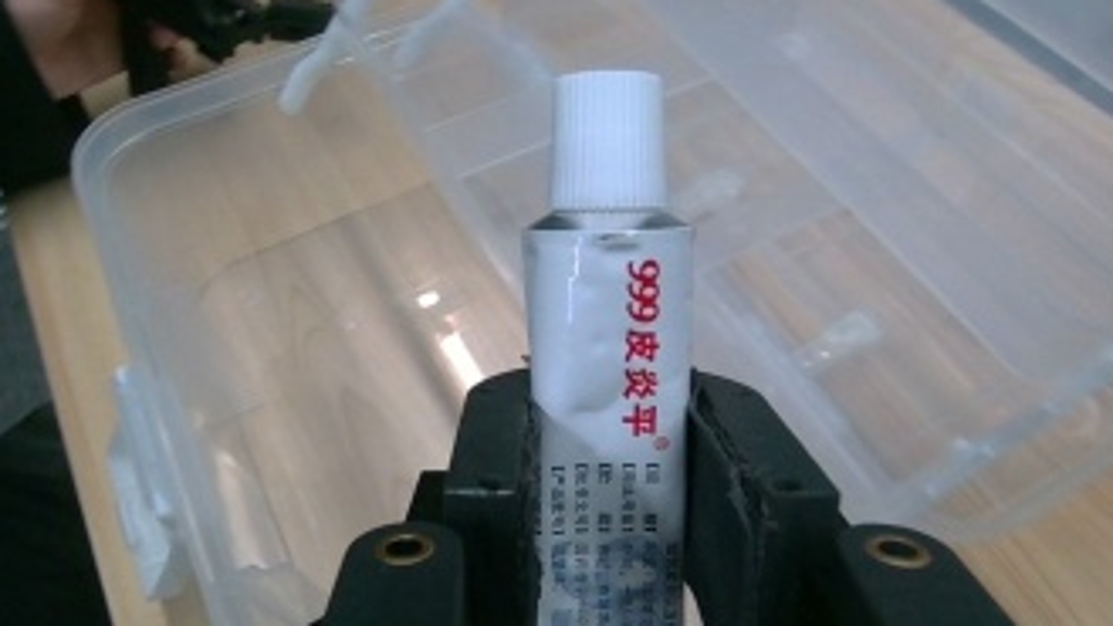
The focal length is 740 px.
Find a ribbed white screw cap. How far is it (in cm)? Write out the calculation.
Location: (607, 137)
Edges: (608, 72), (608, 208)
Span in pixels = 208 − 72 = 136 px
Real span ≈ 1.7 cm
Distance from the camera = focal length × real span ÷ span in pixels = 740 × 1.7 ÷ 136 = 9.2 cm
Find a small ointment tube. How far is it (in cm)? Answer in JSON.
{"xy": [610, 400], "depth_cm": 9.3}
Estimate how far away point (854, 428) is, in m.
0.341
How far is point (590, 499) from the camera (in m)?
0.095
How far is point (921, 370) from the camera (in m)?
0.355
